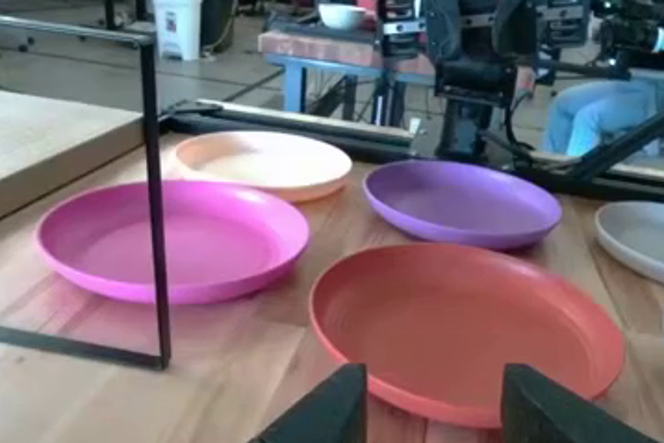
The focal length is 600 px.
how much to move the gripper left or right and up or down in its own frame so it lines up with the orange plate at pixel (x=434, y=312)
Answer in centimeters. 2.3 cm to the right and 11.0 cm down
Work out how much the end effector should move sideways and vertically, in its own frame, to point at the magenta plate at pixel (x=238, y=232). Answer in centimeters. 13.9 cm to the left and 7.6 cm down
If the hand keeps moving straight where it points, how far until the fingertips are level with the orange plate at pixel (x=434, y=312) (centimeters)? 30.5 cm
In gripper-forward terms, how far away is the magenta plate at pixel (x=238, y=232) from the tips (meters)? 0.401 m
